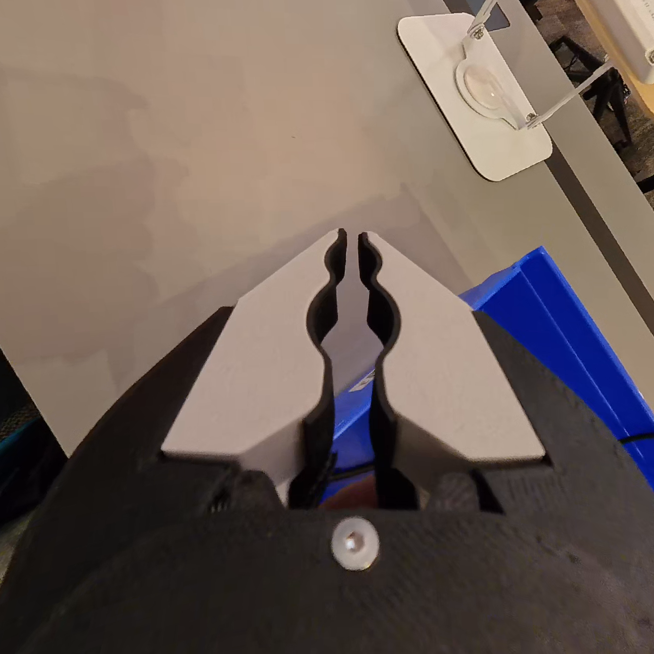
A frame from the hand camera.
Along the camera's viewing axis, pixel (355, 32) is 0.387m out.
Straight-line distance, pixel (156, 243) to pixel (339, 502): 0.220m.
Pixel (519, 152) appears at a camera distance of 0.451m.
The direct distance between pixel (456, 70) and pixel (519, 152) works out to 0.128m.
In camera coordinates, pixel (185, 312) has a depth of 0.279m.
